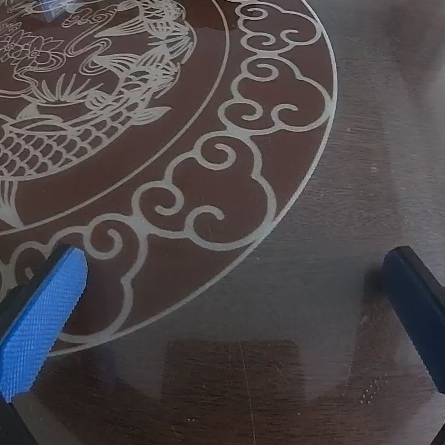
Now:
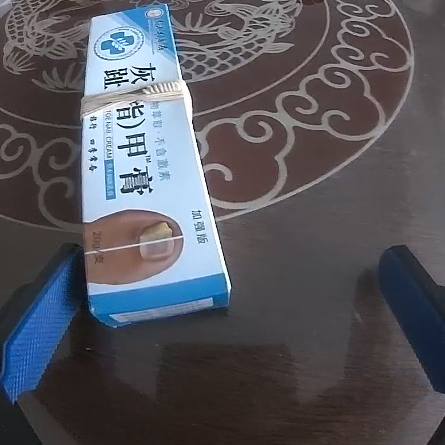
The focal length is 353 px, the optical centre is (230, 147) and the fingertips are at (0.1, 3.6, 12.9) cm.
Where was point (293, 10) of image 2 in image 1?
[182, 54]
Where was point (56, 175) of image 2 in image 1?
out of view
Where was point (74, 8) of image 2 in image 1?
out of view
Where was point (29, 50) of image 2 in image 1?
out of view
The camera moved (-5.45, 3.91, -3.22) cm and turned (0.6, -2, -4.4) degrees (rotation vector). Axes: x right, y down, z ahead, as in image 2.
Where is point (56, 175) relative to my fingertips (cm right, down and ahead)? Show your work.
In image 1: out of view, so can't triangulate
Depth by eye: about 13.5 cm
Right of the camera: about -7.3 cm
Down from the camera: about 1.2 cm
From the fingertips = (right, down, depth) - fingertips = (-7.3, 1.2, 13.5) - (0.1, 3.6, 12.9) = (-7.4, -2.4, 0.6) cm
Between the fingers? no
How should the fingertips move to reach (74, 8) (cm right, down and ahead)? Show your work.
In image 1: out of view, so can't triangulate
Depth by eye: about 21.4 cm
Right of the camera: about -10.9 cm
Down from the camera: about -9.6 cm
From the fingertips = (right, down, depth) - fingertips = (-10.9, -9.6, 21.4) - (0.1, 3.6, 12.9) = (-11.0, -13.2, 8.5) cm
Between the fingers? no
